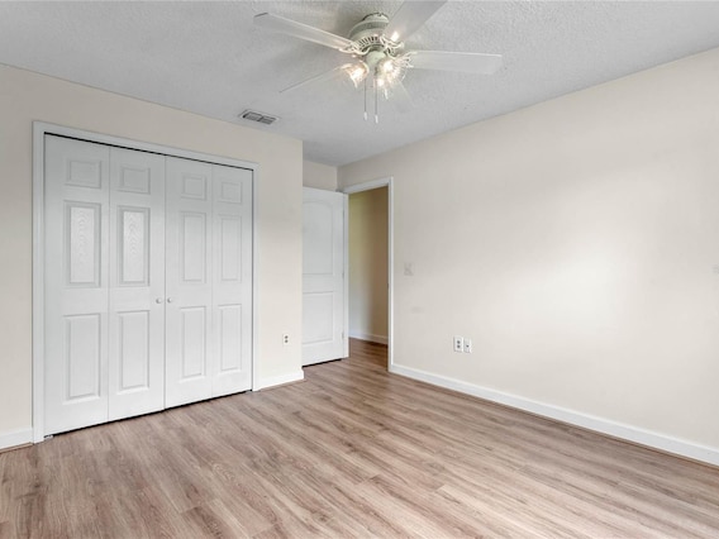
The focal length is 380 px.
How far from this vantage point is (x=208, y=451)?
2461mm

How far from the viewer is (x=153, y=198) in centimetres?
307

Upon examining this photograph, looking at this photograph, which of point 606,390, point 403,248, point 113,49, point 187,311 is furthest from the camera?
point 403,248

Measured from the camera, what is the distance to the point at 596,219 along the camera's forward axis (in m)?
2.81

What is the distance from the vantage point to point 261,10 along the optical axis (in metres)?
1.95

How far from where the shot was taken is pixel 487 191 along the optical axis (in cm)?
347

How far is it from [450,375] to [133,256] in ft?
9.89

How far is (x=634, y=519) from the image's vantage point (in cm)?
184

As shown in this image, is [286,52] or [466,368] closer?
[286,52]

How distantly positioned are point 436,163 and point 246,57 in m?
2.12

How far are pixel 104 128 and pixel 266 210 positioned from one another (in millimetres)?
1448

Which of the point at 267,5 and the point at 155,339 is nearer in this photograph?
the point at 267,5

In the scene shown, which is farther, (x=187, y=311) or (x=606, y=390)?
(x=187, y=311)

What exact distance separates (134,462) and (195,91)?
8.54ft

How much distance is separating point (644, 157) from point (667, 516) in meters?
2.14

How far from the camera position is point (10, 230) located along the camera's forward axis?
8.08ft

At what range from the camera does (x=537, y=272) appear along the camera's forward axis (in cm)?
314

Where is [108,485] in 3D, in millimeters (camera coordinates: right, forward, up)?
(-1392, 2071, -1193)

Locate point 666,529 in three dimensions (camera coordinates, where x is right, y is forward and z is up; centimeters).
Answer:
(141, 177, -120)

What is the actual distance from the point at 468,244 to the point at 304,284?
1.99 meters

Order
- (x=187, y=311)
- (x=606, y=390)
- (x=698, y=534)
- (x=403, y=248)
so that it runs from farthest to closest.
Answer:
(x=403, y=248) → (x=187, y=311) → (x=606, y=390) → (x=698, y=534)

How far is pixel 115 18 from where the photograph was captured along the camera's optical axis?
2.00m

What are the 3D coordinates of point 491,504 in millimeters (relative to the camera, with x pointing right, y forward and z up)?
(673, 1947, -1199)
